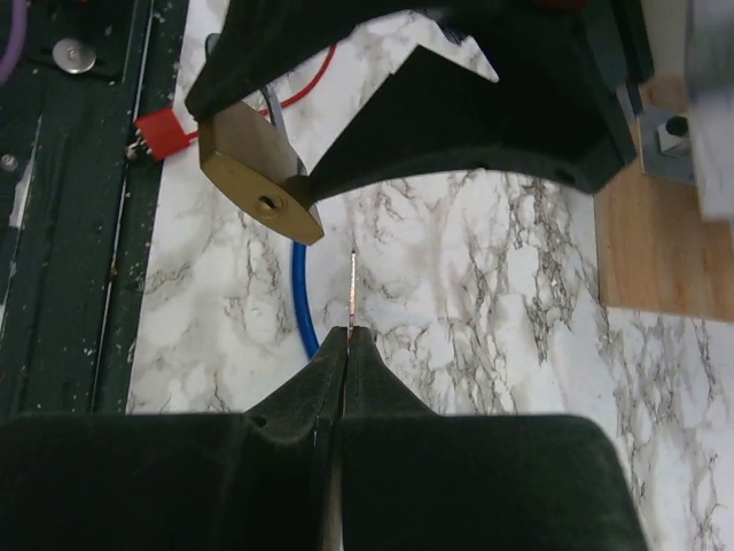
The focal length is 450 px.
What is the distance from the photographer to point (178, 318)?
0.355 m

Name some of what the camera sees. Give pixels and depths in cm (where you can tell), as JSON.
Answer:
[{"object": "padlock", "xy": [258, 189], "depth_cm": 15.6}, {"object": "thin metal key", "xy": [352, 288]}]

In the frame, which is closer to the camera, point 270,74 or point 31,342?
point 270,74

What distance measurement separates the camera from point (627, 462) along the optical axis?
1.561 feet

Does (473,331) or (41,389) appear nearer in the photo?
(41,389)

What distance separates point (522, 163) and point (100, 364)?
1.080 ft

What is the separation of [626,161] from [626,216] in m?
0.461

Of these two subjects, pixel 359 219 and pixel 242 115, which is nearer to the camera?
pixel 242 115

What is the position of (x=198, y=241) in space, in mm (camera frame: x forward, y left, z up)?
(372, 142, 30)

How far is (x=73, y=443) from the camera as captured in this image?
33 millimetres

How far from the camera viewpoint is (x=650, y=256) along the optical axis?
0.529m

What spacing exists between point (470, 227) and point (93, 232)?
341 millimetres

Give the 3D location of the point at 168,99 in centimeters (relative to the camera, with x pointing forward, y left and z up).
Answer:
(38.8, 17.6, 15.5)

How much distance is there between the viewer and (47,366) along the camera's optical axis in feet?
1.051

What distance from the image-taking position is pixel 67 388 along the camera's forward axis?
32.2 cm

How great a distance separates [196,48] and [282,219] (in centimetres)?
32.4

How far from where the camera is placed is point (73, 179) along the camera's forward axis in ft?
1.147

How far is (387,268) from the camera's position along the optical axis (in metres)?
0.425
